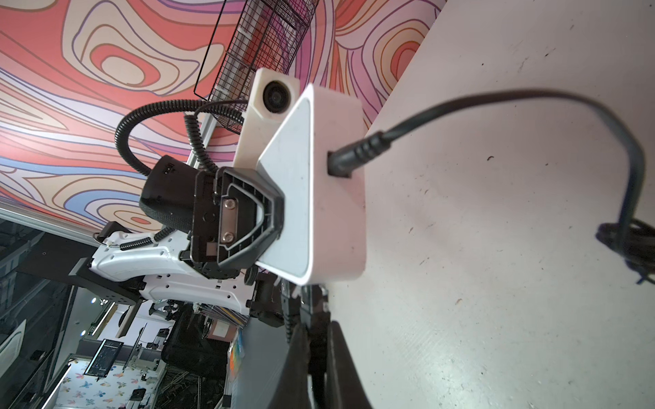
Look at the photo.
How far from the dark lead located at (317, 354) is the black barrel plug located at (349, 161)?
~6.6 cm
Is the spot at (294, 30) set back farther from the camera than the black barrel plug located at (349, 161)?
yes
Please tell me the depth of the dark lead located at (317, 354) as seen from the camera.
~8.4 cm
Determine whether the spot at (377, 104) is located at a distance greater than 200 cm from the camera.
no
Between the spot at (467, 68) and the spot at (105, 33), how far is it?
~73.8 cm
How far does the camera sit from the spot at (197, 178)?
~17.5 cm
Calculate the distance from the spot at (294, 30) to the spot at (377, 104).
~29.1 cm
